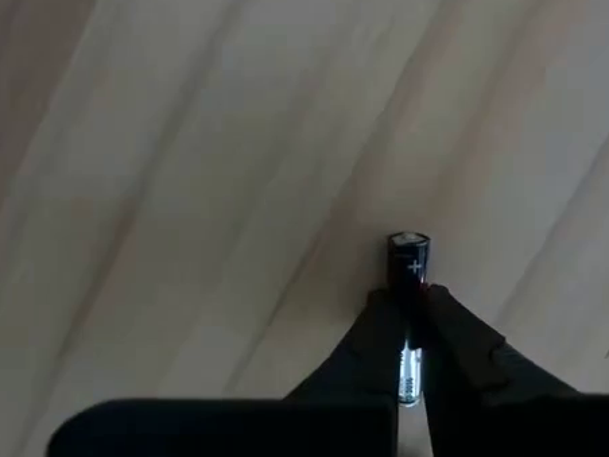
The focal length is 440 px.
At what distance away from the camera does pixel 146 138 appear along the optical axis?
88mm

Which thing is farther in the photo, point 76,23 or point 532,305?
point 532,305

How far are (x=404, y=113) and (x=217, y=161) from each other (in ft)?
0.130

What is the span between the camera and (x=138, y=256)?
9.3cm

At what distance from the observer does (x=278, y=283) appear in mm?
97

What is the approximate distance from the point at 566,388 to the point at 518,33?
0.072 m

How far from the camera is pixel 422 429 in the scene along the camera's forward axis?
111 mm

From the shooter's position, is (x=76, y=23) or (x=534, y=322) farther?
(x=534, y=322)

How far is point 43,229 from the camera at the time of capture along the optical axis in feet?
0.297

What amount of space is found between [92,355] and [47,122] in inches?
1.88

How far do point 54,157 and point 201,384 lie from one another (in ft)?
0.183

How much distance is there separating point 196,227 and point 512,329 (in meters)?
0.080

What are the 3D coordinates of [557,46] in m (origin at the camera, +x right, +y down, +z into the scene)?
(0.055, -0.040, 0.089)

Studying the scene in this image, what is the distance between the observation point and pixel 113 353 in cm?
9.8

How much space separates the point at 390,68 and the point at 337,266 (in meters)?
0.043

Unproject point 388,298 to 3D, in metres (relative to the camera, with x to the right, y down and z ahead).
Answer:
(0.018, 0.015, 0.094)

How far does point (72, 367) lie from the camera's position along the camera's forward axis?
9.8 centimetres

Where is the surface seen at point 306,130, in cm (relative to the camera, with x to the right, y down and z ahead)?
(0.1, -2.0, 9.0)

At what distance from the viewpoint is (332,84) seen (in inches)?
3.46

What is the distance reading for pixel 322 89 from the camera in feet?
0.288
